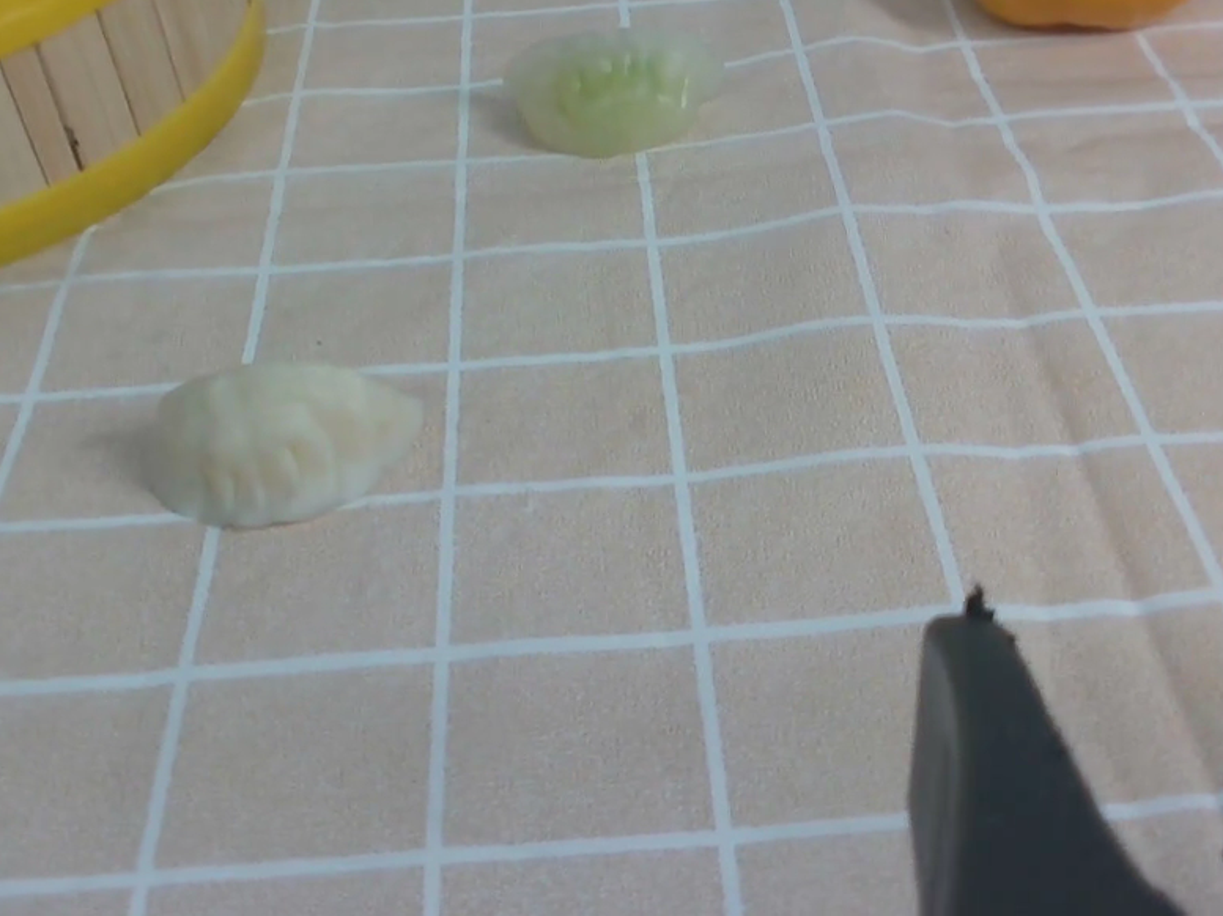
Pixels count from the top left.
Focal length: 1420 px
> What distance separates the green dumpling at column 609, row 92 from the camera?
37.3 cm
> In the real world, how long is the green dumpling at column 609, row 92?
5.8 cm
